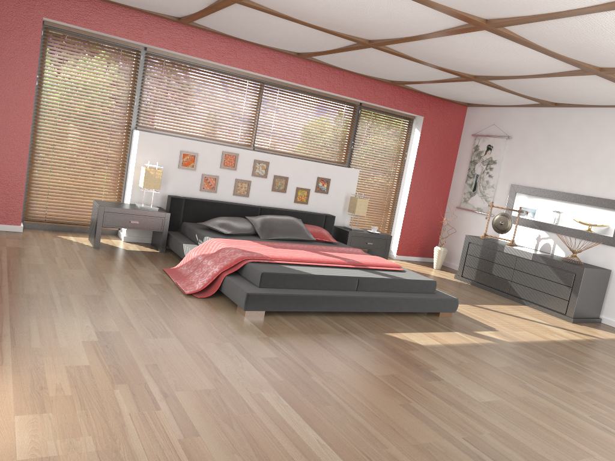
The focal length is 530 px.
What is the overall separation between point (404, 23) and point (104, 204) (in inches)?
130

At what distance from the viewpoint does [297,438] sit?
235cm

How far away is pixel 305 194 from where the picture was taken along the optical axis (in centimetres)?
678

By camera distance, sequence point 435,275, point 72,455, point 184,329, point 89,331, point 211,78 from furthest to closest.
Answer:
point 435,275
point 211,78
point 184,329
point 89,331
point 72,455

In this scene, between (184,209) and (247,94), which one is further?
(247,94)

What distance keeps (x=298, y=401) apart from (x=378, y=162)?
540 cm

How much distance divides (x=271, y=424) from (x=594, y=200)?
17.2 ft

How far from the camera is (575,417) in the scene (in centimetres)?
314

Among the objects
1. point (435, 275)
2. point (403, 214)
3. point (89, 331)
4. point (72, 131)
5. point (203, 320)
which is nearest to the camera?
point (89, 331)

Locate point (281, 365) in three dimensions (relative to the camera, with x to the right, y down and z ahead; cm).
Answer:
(-15, 80, 313)

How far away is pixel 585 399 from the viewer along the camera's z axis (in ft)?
11.4

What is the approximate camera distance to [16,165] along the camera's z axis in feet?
17.1

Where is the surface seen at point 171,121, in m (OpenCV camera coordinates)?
(-1.55, -1.24, 6.05)

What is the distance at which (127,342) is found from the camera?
307 centimetres

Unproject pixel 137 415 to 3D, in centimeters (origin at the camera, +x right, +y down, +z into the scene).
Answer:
(-74, 80, 231)

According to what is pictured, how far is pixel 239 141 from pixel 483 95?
9.81ft

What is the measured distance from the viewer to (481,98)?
6.53m

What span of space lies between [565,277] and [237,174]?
12.6 feet

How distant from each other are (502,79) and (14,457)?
17.2ft

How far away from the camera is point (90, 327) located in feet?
10.5

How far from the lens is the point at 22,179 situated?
17.3 feet

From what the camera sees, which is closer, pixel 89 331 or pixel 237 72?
pixel 89 331

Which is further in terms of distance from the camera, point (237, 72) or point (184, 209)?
point (237, 72)
